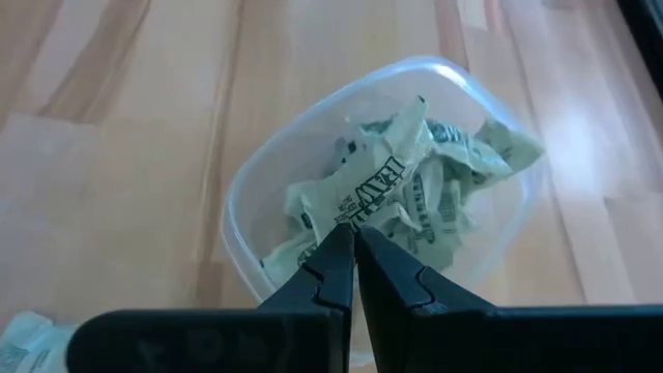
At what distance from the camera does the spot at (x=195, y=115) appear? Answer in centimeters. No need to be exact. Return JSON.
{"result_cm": 18}
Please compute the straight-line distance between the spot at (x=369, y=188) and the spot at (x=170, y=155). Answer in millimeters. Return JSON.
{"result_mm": 103}
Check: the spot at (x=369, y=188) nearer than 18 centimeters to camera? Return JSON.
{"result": true}
